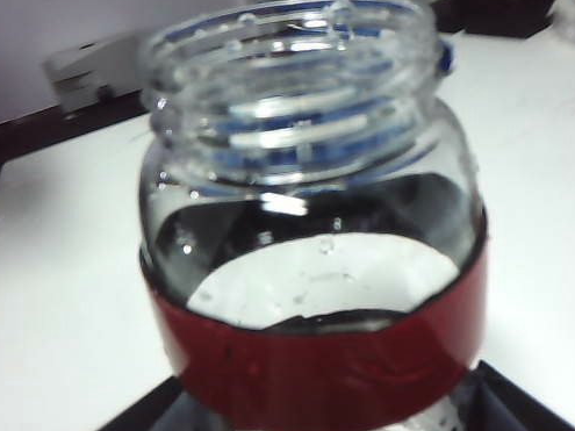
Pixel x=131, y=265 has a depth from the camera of 303 millimeters.
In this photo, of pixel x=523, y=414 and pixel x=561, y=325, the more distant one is pixel x=561, y=325.
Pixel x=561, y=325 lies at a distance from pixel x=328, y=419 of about 148 millimeters.
